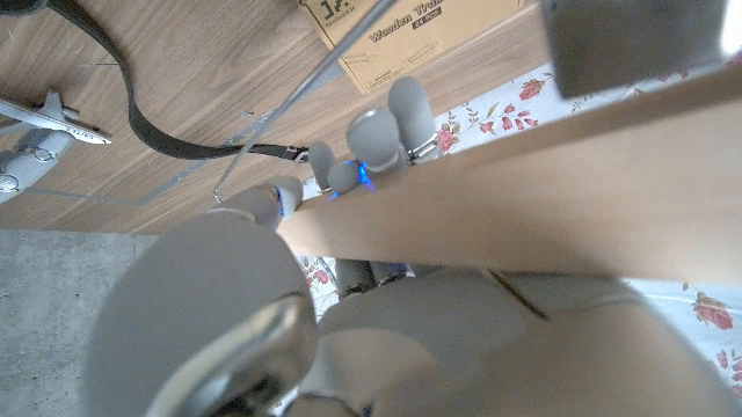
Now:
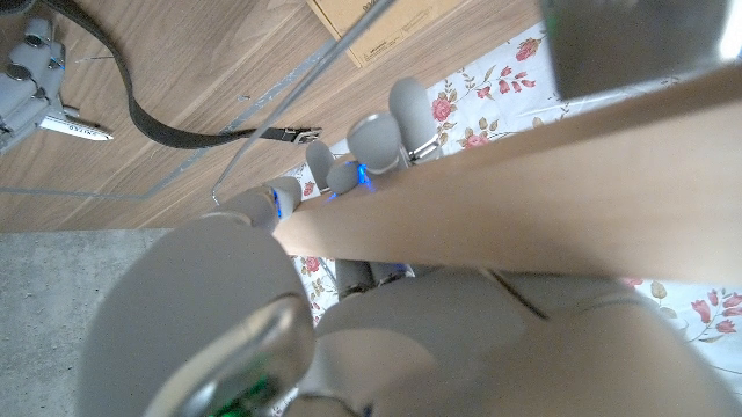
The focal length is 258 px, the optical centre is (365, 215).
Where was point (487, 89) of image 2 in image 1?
[490, 124]
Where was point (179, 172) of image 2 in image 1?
[176, 180]
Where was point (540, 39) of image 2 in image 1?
[544, 81]
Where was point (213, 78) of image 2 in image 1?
[218, 92]
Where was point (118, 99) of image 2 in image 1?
[120, 104]
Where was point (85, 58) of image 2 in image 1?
[89, 63]
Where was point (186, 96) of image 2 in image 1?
[188, 108]
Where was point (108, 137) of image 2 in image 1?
[106, 141]
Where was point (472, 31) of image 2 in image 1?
[477, 68]
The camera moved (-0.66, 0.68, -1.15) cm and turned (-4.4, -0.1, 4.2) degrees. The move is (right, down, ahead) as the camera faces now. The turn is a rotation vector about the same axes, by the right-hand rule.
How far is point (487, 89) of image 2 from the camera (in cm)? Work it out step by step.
Same point in image 1: (490, 124)
Lens distortion: small, but non-square pixels can throw off triangulation
Depth ~ 54.3 cm
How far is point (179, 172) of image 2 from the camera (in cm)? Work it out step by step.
Same point in image 1: (176, 180)
Lens distortion: small
Corrected for the turn = (176, 180) rotated by (4.4, 0.1, -4.2) degrees = (172, 174)
Parallax in x = 172 - 179 = -7 px, too small to triangulate
Depth ~ 57.7 cm
